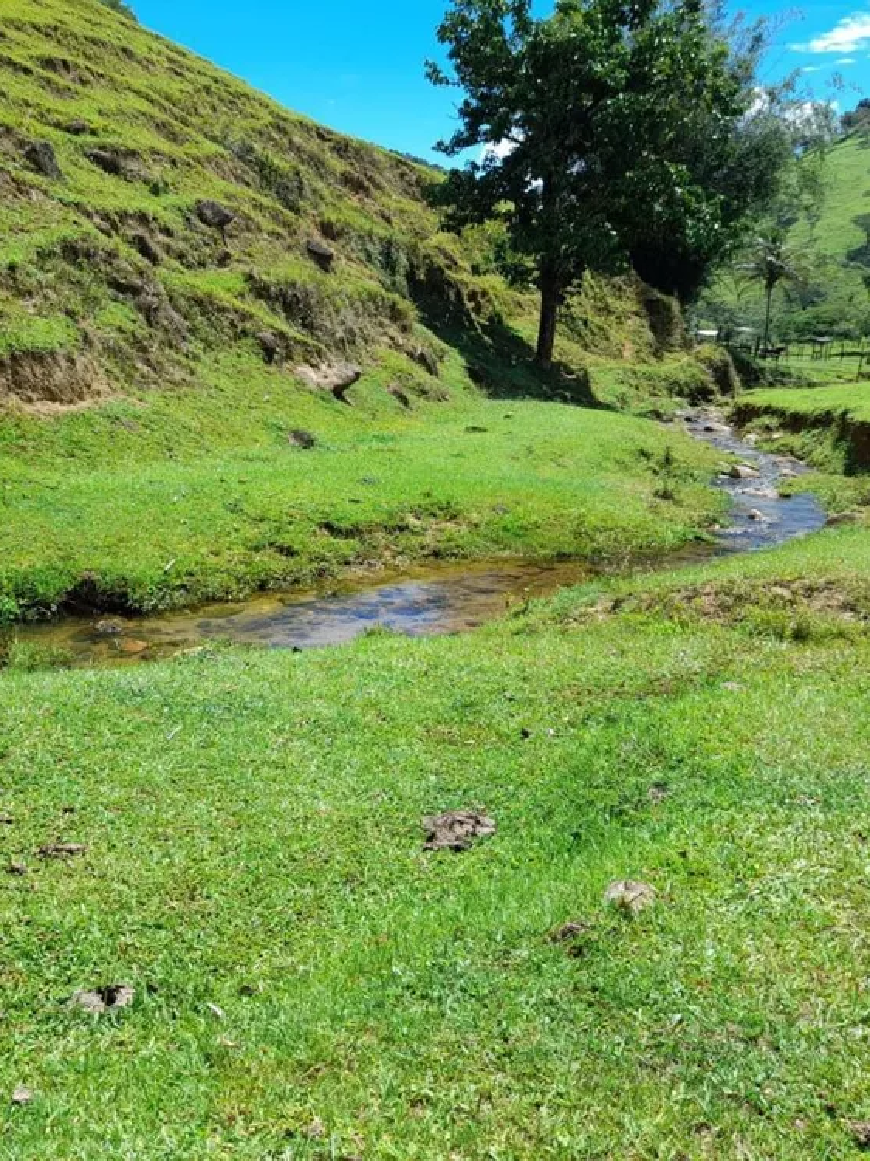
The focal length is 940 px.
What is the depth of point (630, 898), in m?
6.871
